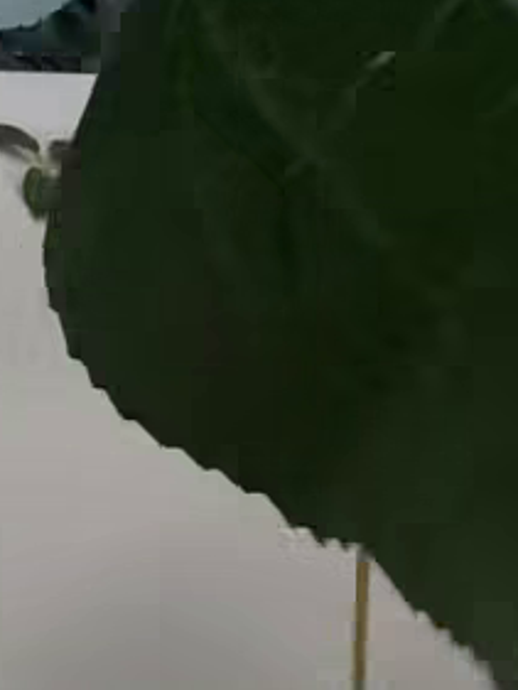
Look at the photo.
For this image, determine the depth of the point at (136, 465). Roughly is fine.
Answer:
Roughly 48 cm.
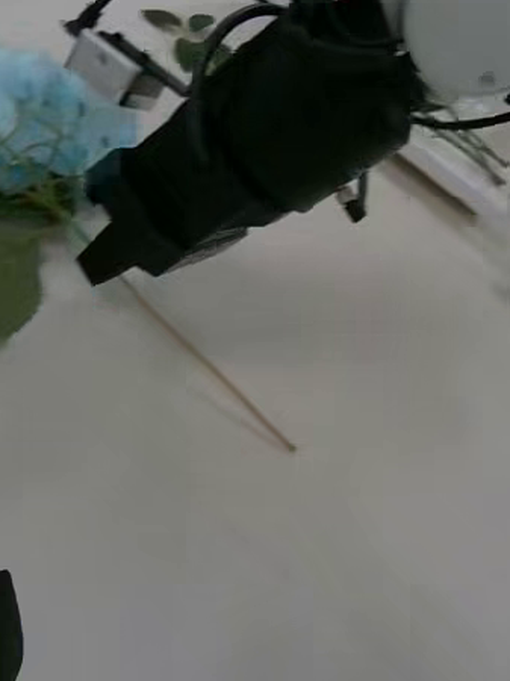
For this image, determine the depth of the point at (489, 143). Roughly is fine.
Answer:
Roughly 80 cm.
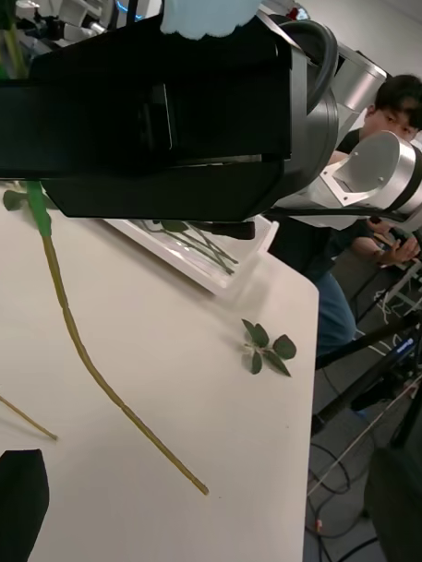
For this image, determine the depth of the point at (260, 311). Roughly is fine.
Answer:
Roughly 73 cm.
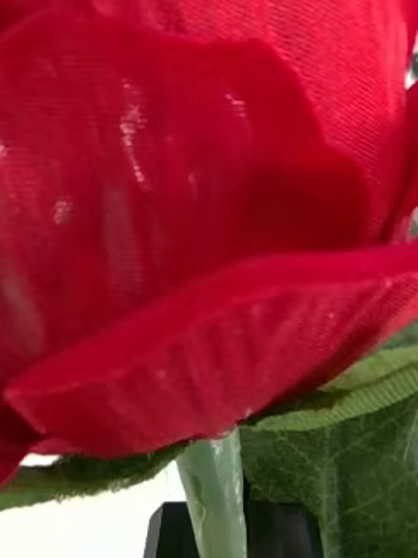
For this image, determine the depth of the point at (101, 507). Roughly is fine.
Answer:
Roughly 54 cm.
